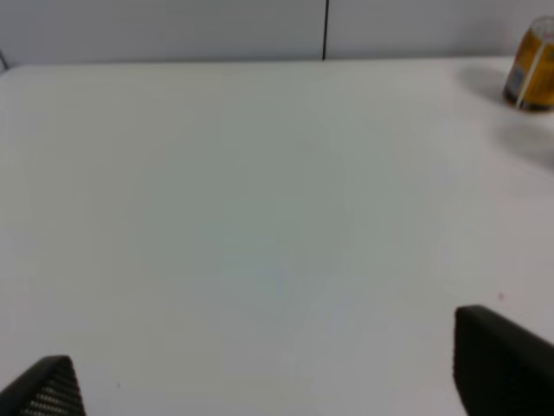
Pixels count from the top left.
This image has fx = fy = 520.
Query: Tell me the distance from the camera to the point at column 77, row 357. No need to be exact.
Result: 320 millimeters
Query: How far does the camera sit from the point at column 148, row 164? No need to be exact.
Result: 467 millimeters
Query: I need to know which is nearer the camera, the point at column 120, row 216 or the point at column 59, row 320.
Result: The point at column 59, row 320
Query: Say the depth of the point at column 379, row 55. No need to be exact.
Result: 671 millimeters
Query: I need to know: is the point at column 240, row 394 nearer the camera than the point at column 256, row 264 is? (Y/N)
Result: Y
